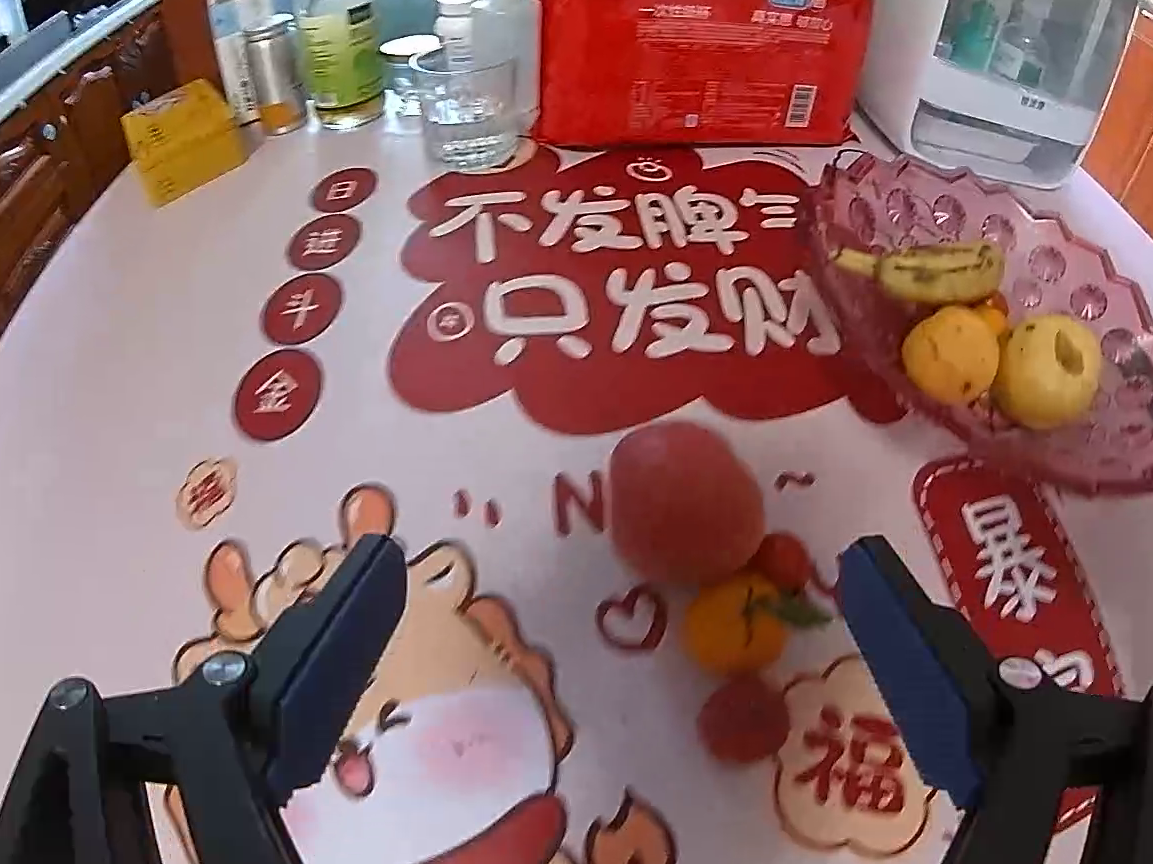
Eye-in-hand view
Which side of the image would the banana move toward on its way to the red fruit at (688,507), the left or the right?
Left.

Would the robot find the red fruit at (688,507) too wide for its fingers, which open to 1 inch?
Yes.

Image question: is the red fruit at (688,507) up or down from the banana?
Down.

